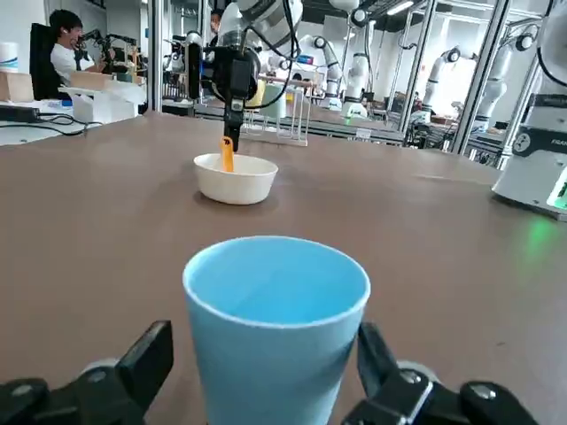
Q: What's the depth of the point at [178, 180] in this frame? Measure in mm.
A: 539 mm
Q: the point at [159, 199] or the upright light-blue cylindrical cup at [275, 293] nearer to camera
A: the upright light-blue cylindrical cup at [275, 293]
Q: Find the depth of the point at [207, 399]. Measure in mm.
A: 141 mm
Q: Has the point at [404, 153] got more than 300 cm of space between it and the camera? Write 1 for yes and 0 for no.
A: 0
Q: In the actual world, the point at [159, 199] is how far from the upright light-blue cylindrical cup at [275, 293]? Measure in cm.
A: 31.7 cm
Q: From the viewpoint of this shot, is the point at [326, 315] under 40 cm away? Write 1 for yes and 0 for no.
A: 1
